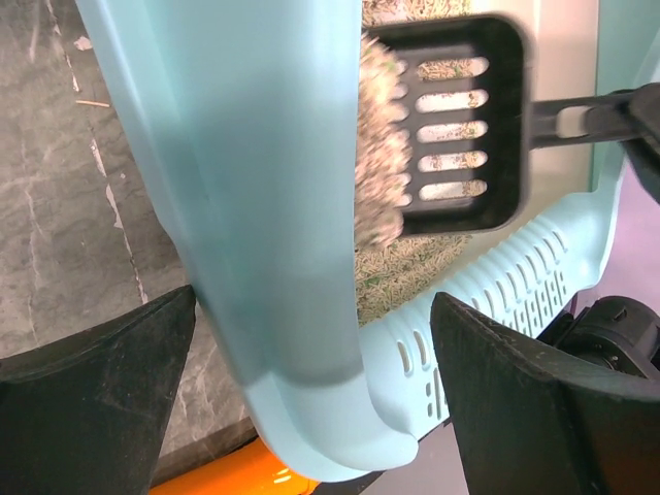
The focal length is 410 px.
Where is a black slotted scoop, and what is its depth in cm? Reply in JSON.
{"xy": [519, 124], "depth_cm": 19.2}
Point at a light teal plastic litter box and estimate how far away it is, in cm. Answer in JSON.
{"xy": [234, 93], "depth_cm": 10.5}
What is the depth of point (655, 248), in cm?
57.6
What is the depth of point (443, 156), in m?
0.207
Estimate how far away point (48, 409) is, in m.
0.072
